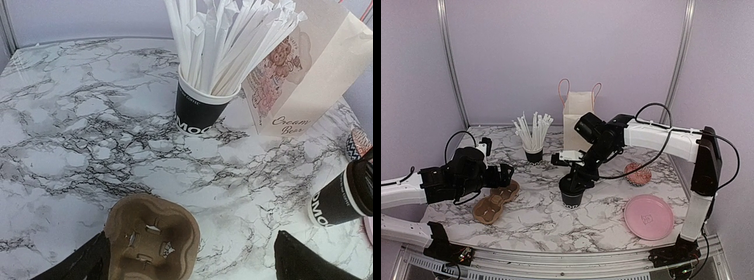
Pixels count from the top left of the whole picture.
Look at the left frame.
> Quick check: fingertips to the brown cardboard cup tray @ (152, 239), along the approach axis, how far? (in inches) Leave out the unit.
3.7
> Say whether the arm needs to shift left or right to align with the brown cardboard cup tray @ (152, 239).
left
